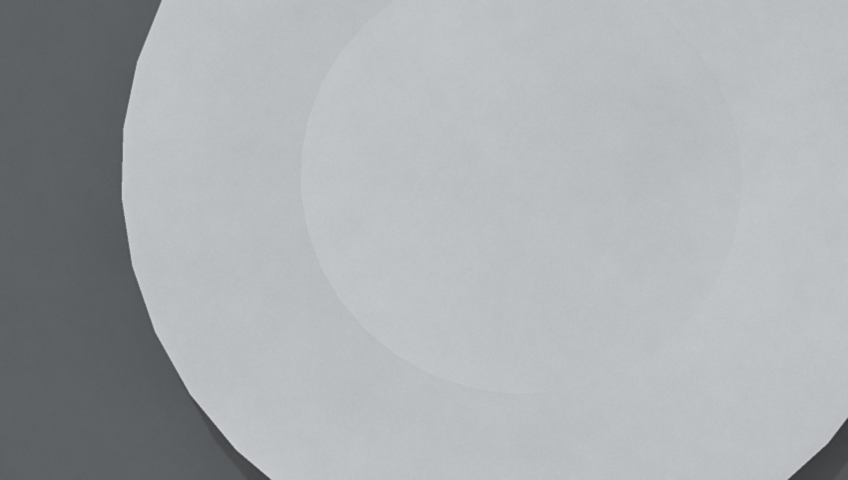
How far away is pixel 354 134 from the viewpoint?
388 millimetres

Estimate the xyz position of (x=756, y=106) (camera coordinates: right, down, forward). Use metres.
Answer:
(0.086, -0.035, 0.387)

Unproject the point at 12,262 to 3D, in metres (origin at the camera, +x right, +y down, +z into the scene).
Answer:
(-0.107, 0.006, 0.387)

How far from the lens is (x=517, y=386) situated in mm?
376

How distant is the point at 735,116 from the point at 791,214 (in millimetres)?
30

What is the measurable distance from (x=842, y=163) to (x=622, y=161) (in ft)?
0.181

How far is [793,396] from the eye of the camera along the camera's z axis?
36.3cm

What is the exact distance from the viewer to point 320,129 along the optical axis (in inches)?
15.29

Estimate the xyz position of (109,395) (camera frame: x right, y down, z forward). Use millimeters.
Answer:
(-80, 40, 381)

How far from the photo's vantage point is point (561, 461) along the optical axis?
1.201 feet

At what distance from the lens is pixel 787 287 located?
0.374m

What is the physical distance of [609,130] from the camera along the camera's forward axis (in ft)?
1.273

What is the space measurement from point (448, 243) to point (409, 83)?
0.144ft

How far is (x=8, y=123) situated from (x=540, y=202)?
142 mm

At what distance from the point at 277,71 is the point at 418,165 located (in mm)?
44

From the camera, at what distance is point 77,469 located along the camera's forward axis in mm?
377

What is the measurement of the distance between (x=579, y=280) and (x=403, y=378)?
52 millimetres

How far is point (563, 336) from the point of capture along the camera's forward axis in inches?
14.91
